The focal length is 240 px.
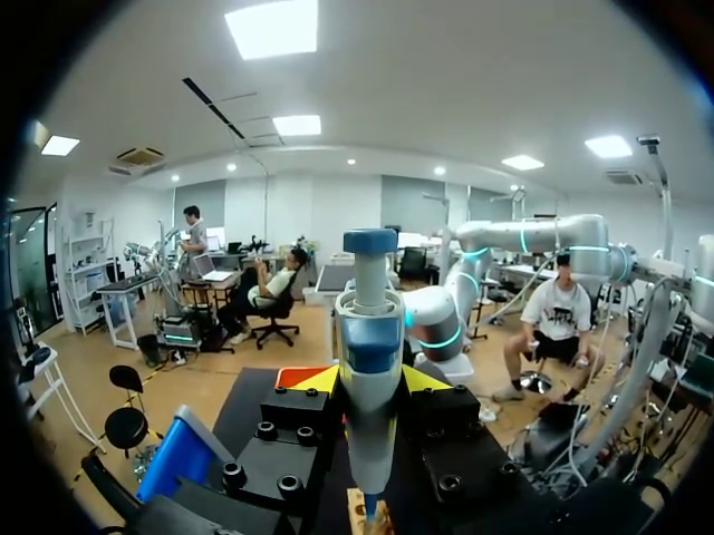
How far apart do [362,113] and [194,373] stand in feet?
10.854

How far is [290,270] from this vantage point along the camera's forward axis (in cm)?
229.1

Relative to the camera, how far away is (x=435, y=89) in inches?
65.65

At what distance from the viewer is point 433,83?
1.554m

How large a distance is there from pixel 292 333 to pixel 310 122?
2.620 meters

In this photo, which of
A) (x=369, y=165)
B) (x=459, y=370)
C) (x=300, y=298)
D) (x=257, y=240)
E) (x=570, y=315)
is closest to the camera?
(x=570, y=315)

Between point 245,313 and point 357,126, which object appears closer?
point 245,313

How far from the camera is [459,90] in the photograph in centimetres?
160.7

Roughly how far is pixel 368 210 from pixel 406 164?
1456 millimetres

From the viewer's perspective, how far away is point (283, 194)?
15.528ft

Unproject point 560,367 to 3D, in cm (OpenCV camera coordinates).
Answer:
(206.1, 95.2, 178.1)

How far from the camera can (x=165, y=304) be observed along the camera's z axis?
201.8 cm

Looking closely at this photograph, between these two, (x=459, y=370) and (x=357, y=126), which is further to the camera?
(x=357, y=126)

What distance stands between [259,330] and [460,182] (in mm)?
5477

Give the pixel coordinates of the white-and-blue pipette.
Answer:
(369, 334)

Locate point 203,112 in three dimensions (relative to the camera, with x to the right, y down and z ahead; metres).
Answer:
(-1.805, -1.830, 1.624)

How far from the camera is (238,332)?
235.0 cm

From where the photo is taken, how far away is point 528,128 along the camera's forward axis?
1982mm
